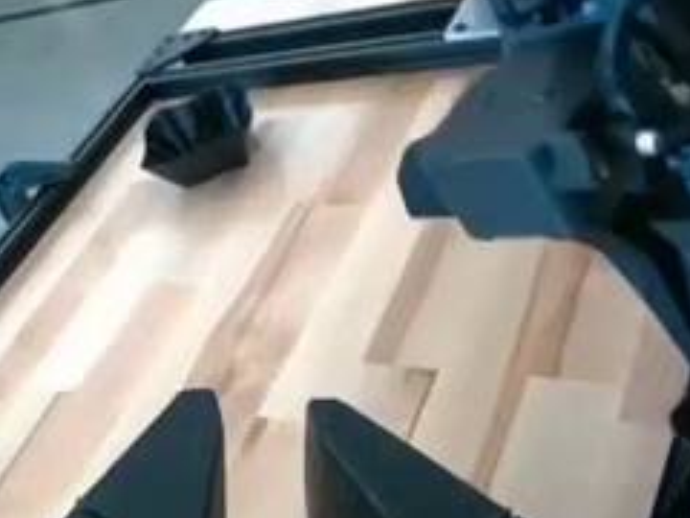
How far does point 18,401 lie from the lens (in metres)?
0.56

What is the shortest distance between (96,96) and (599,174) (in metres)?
2.87

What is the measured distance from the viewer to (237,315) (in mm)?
557

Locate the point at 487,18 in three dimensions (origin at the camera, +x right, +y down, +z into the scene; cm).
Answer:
(9.6, -16.8, 68.0)

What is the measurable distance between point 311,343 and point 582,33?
0.27 meters

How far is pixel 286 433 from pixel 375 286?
0.352 ft

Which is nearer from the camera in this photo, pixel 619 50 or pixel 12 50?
pixel 619 50

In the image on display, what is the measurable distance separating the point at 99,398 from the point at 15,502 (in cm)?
7.8

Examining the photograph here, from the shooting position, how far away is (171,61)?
82.4 centimetres

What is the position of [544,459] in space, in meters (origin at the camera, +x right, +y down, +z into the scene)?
(0.083, 0.086, 0.419)

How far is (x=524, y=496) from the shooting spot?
40.8 centimetres

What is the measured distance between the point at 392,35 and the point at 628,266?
0.45m

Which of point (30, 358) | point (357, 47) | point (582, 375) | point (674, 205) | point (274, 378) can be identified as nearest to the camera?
point (674, 205)

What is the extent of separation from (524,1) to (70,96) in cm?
291.2

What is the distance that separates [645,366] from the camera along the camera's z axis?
0.44 m

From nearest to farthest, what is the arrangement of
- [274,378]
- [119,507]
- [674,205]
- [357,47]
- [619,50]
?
[119,507] → [619,50] → [674,205] → [274,378] → [357,47]

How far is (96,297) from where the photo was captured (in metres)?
0.62

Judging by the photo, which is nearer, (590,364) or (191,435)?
(191,435)

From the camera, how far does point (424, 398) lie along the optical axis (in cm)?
46.4

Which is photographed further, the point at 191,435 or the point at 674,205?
the point at 674,205

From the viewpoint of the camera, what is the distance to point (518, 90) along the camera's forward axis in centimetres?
28.1

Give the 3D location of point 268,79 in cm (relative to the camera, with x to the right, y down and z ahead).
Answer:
(-6.4, -14.6, 75.9)

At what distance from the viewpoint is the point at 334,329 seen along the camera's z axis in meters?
0.52
